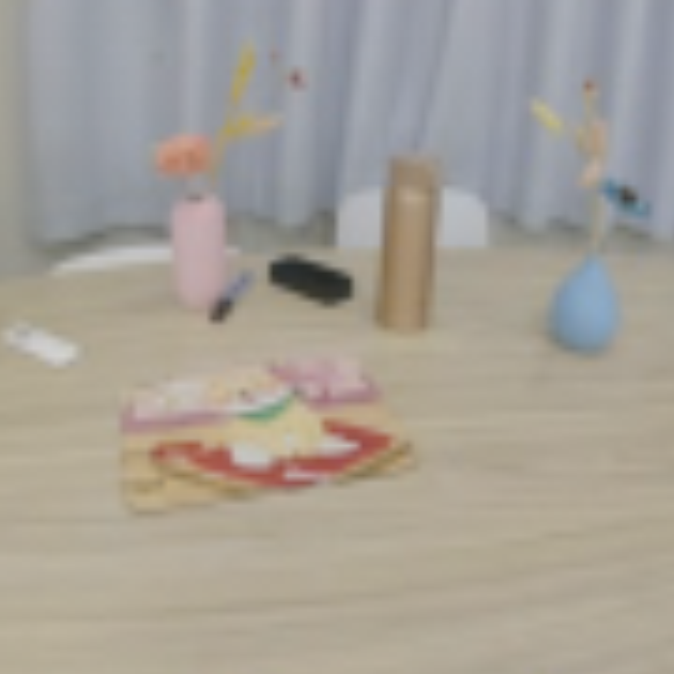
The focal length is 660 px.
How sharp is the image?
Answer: Blurry, with little fine detail.
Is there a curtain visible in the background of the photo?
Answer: Yes, a pale curtain hangs in the background.
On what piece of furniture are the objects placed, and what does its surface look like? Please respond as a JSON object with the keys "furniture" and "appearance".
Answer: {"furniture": "table", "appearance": "light wood grain"}
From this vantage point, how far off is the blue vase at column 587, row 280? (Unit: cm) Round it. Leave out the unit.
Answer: 75
